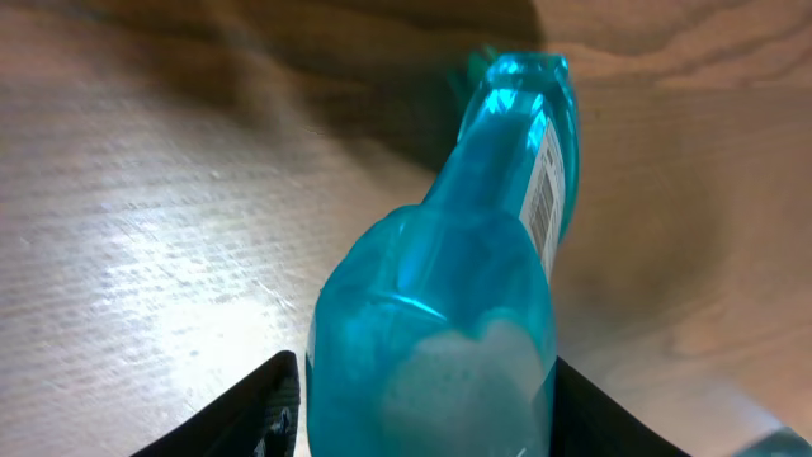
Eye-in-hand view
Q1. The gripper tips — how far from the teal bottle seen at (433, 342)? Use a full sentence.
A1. The gap between the jaw tips and the teal bottle seen at (433, 342) is about 30 millimeters.

